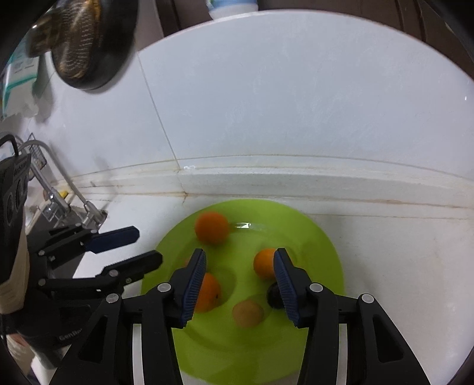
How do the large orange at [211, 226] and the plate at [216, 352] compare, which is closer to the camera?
The plate is nearer.
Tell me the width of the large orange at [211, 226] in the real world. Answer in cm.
roughly 4.2cm
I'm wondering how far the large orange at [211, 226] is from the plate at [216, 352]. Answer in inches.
Around 5.4in, point to point.
